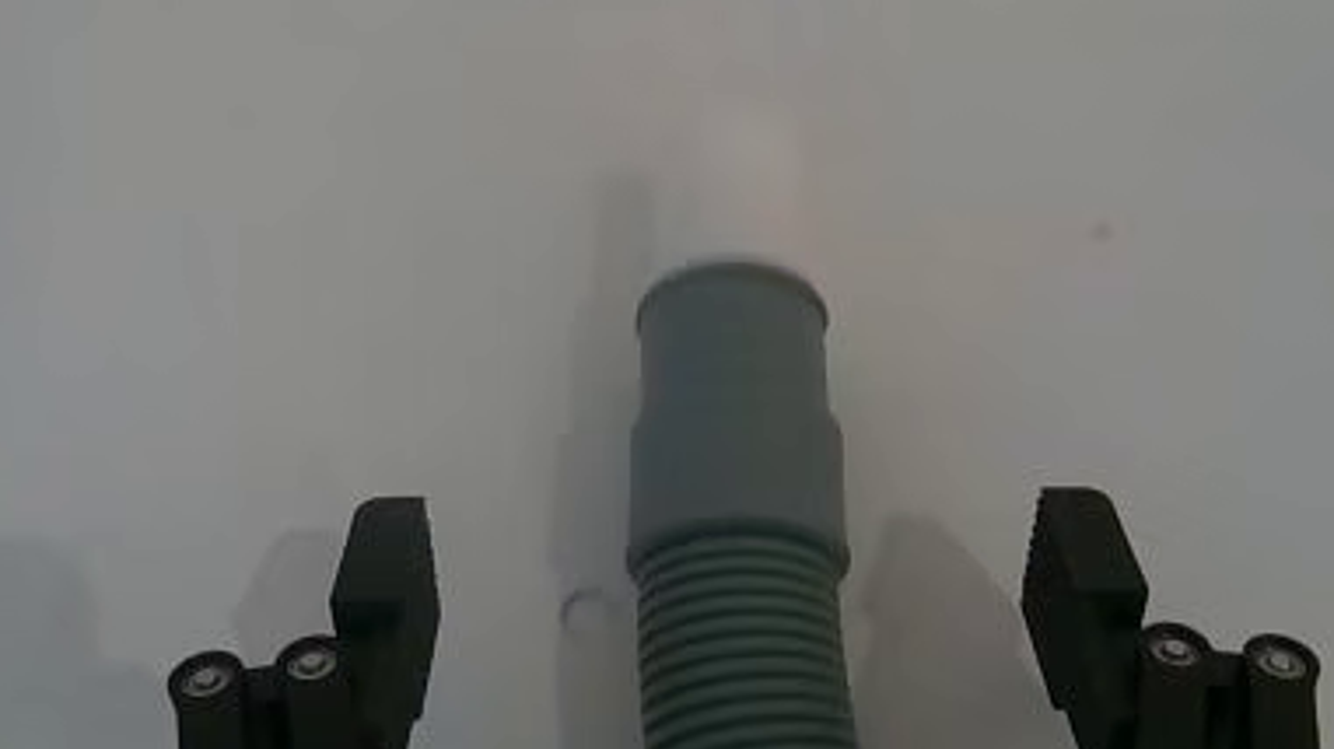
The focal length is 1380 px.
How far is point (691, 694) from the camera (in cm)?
14.6
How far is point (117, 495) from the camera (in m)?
0.180
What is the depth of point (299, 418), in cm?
18.4
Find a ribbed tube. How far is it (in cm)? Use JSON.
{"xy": [744, 684], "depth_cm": 14.6}
